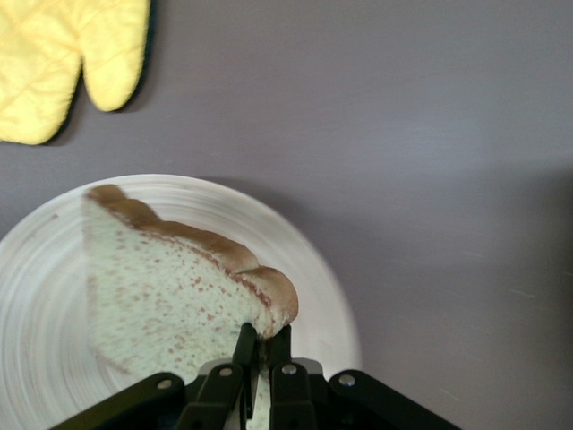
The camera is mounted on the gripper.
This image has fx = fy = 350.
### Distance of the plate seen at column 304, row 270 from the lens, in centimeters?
Depth: 27.2 cm.

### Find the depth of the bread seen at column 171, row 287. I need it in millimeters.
164 mm or so.

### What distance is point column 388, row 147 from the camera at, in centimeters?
Depth: 28.4 cm.

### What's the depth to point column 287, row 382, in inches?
Depth: 4.3 in.

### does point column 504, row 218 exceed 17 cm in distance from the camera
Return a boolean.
true

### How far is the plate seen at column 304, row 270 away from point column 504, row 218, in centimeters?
17.3 cm

